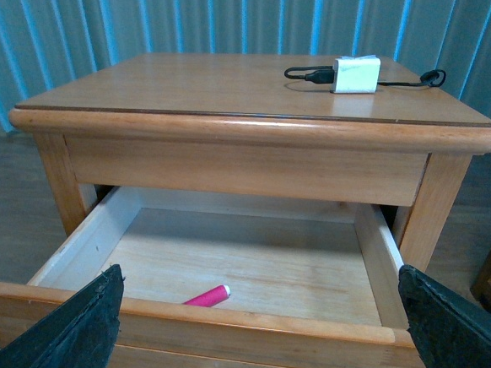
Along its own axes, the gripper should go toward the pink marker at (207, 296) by 3 cm left and 21 cm down.
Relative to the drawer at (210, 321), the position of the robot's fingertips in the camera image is higher.
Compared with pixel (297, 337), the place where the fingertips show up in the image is higher.
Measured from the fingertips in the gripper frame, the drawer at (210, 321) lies 2 cm left, 12 cm down and 8 cm forward.
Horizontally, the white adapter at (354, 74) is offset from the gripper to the right.
